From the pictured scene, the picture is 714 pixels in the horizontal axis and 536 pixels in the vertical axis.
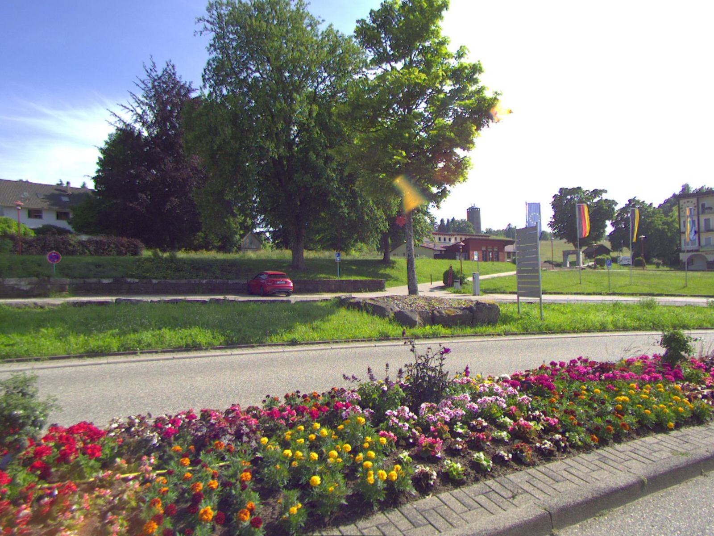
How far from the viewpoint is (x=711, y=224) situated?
7293 centimetres

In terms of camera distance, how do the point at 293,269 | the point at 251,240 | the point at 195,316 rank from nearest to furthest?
the point at 195,316
the point at 293,269
the point at 251,240

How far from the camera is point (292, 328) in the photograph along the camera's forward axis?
9.64m

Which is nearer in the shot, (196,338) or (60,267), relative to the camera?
(196,338)

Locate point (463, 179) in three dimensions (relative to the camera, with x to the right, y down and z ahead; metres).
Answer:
(3.77, -3.02, 15.71)

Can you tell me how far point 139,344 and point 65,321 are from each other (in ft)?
7.07

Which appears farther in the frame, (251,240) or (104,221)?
(251,240)

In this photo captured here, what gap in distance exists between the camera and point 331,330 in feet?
32.4

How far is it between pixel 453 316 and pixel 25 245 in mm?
35189

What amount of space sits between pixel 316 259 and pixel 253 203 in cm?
1093

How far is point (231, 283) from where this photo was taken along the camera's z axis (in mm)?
29043

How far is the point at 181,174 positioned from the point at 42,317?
46.9 m

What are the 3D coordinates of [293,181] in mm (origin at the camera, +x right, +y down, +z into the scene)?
(-4389, -5766, 30437)

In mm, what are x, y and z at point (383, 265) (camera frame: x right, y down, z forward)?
(2692, -178, 43806)

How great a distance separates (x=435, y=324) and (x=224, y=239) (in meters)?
57.4

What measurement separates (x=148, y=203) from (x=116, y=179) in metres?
4.52

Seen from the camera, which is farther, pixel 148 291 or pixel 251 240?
pixel 251 240

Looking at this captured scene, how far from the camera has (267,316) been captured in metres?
10.4

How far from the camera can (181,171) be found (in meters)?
50.8

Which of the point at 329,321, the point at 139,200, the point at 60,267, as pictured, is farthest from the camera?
the point at 139,200

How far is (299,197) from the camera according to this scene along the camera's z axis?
3419 centimetres

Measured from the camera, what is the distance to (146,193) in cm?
5260

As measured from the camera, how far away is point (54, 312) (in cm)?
936
